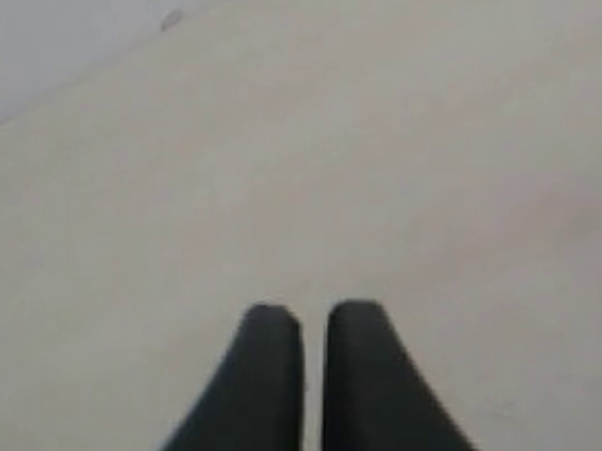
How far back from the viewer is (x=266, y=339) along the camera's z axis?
4.26 inches

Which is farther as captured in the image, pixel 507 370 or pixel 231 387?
pixel 507 370

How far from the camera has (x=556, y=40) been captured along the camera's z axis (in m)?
0.467

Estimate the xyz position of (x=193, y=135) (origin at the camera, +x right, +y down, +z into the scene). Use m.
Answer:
(-0.059, -0.049, 0.596)

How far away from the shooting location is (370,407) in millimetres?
94

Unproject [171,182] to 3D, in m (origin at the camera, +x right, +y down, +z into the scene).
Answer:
(-0.068, -0.023, 0.573)

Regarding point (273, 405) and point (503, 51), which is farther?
point (503, 51)

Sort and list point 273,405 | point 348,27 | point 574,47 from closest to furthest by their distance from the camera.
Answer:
point 273,405, point 574,47, point 348,27

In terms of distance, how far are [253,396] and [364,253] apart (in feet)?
1.140

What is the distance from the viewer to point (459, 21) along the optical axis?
0.524 metres

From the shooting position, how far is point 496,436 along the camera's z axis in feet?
1.132

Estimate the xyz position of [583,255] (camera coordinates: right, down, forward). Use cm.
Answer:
(9.6, 1.0, 37.4)

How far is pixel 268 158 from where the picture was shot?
53.5 cm

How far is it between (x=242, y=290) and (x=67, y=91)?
1.073 feet

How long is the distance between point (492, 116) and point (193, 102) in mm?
222

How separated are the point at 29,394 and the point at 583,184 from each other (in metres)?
0.267

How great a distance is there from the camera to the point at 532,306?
37.2cm

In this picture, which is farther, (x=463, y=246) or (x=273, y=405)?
(x=463, y=246)

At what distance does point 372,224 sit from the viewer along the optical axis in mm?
451

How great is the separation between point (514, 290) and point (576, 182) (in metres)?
0.050

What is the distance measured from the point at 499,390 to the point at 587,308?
3.9cm

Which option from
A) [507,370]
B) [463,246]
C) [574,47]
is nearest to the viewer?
[507,370]

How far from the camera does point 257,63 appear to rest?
61.4cm
